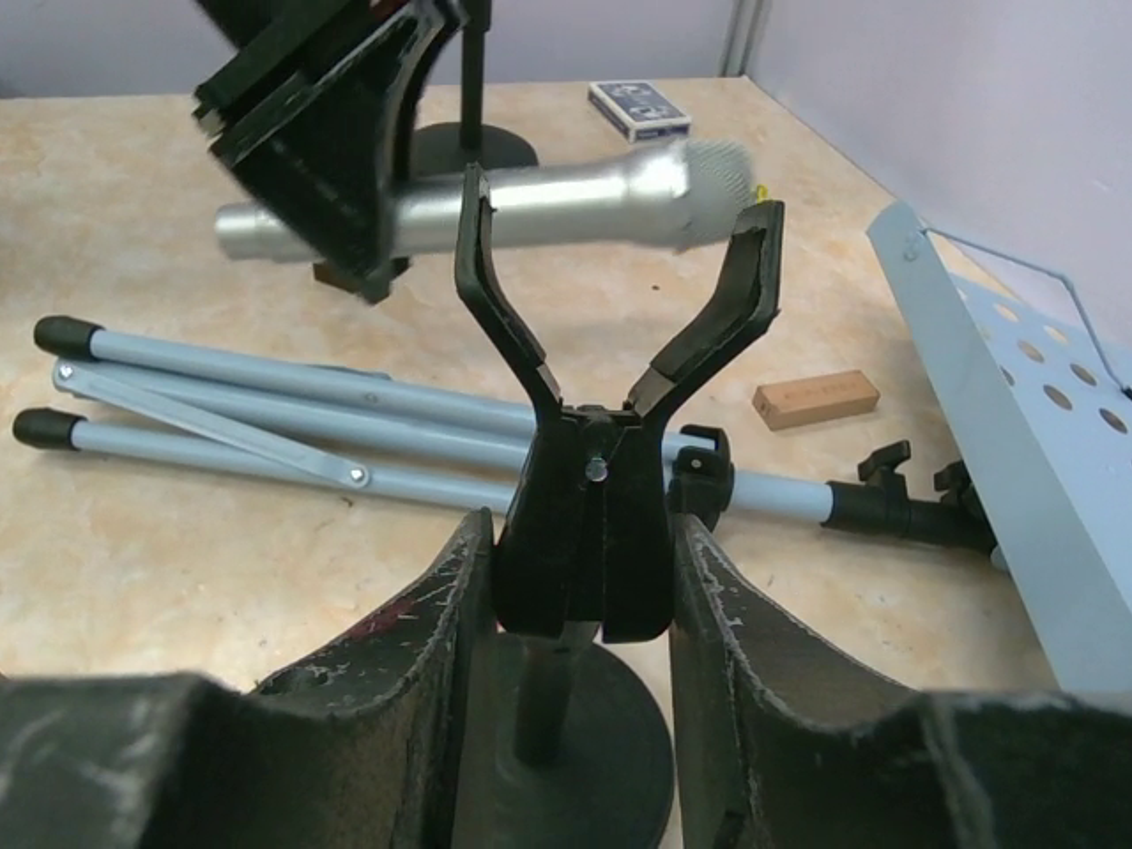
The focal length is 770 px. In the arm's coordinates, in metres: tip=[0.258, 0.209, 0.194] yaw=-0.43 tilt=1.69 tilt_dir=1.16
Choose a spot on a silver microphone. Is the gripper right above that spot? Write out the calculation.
Silver microphone: pixel (664, 195)
Where the gripper would land: (595, 535)
Gap right in the image: about 0.028 m
Gap up in the image: about 0.202 m
Image right, in the arm's axes = (cos(yaw), sin(yaw)) = (cos(-0.43), sin(-0.43)) = (0.909, -0.417)
Image up, in the arm's axes = (-sin(yaw), cos(yaw)) = (0.417, 0.909)
Move = gap right * image right + gap up * image up = 0.028 * (0.909, -0.417) + 0.202 * (0.417, 0.909) = (0.110, 0.172) m
Target = tip + move = (0.258, 0.209) + (0.110, 0.172) = (0.368, 0.381) m
Length of the move = sqrt(0.110^2 + 0.172^2) = 0.204 m
Lined up (within 0.02 m)? 0.204 >= 0.02, so no
